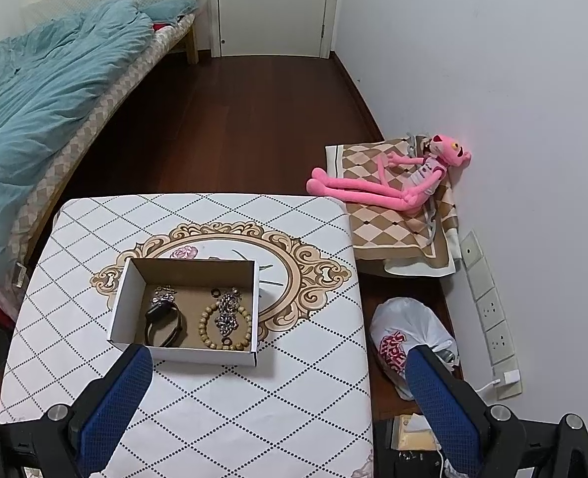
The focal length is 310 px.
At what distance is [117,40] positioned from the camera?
0.881 m

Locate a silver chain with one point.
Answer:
(227, 315)

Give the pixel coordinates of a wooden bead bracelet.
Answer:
[203, 327]

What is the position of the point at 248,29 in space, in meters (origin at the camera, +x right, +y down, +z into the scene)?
(-0.324, -1.634, 1.947)

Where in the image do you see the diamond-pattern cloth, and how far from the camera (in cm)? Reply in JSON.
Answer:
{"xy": [231, 419], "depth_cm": 32.4}

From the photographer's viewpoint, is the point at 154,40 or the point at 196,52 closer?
the point at 154,40

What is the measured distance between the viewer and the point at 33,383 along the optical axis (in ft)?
0.971

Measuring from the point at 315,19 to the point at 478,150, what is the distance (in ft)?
6.323

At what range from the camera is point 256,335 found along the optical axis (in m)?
0.325

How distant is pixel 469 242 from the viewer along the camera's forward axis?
745 millimetres

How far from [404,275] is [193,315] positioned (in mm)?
579

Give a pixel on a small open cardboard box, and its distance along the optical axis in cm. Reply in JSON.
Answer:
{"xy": [121, 305], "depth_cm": 34.0}

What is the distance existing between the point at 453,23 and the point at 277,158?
36.70 inches

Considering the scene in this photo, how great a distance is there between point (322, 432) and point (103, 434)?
1.090ft

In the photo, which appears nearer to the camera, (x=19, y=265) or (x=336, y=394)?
(x=336, y=394)

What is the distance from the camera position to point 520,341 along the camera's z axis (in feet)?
1.693

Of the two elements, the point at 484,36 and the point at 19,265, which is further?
the point at 484,36

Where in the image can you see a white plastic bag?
(414, 340)

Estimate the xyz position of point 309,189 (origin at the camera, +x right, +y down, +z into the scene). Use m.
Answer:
(0.046, -0.146, 0.889)

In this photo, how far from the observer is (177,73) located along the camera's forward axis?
1910mm

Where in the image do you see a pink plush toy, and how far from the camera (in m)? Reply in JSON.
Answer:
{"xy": [390, 181], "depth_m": 0.937}

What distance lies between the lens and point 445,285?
86.8cm

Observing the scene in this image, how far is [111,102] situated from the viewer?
837 millimetres
